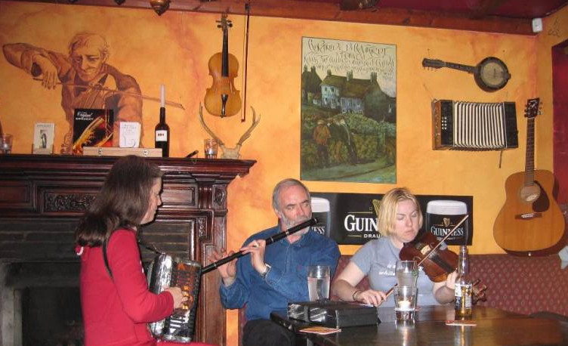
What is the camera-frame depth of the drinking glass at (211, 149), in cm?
401.6
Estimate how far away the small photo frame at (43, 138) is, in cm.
393.8
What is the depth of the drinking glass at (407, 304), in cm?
231.4
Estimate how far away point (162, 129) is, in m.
3.990
